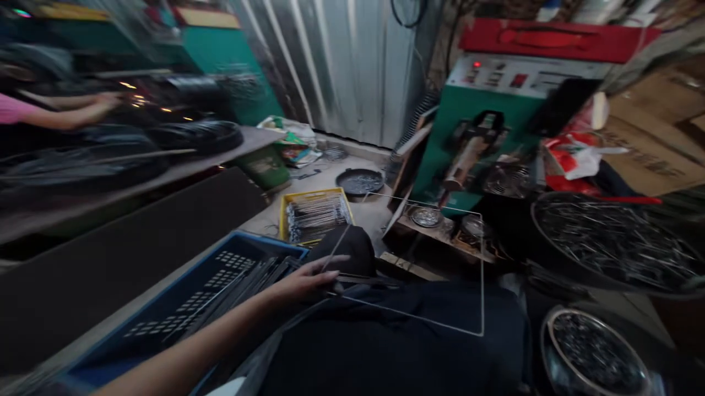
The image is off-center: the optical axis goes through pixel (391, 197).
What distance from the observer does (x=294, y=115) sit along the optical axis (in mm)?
1644

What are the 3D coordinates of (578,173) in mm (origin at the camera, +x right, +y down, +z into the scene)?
(655, -111, 604)

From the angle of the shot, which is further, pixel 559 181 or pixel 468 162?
pixel 559 181

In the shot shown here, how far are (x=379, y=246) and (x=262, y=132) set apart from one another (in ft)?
4.28

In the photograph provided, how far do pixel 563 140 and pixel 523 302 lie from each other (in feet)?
2.58

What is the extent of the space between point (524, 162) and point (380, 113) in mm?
1123

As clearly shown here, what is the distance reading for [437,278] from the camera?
833mm

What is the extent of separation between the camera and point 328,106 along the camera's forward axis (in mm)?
1456

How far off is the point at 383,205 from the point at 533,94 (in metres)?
1.01

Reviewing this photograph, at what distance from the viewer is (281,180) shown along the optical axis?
129.4 cm

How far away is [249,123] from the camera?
1245mm

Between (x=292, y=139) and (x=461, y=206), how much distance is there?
1.44 metres

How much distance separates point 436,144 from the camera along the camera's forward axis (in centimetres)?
68.8

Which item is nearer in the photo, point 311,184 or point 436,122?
point 436,122

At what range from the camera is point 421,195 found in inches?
37.92

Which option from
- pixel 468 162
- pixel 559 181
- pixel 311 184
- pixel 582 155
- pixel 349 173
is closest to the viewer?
pixel 468 162

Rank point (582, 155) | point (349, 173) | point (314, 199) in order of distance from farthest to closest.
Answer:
point (349, 173) → point (314, 199) → point (582, 155)

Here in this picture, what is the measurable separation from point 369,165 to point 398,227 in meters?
0.80

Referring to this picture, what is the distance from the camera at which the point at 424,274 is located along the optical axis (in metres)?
0.86

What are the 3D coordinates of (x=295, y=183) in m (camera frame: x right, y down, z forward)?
(-0.812, -0.162, 1.472)

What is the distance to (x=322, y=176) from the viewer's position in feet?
4.81

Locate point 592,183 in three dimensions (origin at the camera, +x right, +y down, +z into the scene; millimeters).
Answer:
(895, -85, 766)
